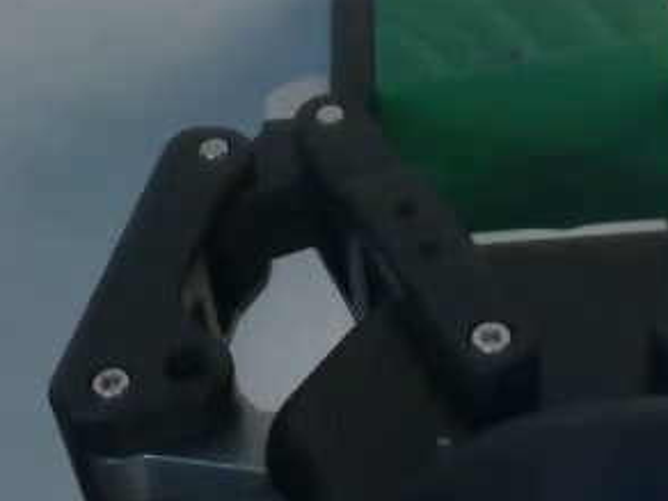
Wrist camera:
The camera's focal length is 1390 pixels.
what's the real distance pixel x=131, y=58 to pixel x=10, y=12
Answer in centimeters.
2.6 cm

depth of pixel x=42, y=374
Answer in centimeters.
34.1 cm

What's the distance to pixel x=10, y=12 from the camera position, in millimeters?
278 mm

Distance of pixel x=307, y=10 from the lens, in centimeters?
27.7 cm

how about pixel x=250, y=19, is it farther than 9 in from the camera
yes

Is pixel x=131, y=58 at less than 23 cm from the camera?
no

